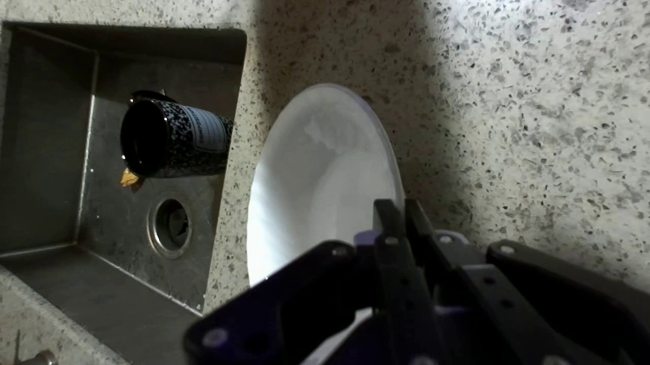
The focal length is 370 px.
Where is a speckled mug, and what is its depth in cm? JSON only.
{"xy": [183, 144], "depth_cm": 39.1}
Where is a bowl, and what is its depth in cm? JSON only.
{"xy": [320, 177], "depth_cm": 24.0}
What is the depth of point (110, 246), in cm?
69.4
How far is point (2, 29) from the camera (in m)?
0.57
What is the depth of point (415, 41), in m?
0.26
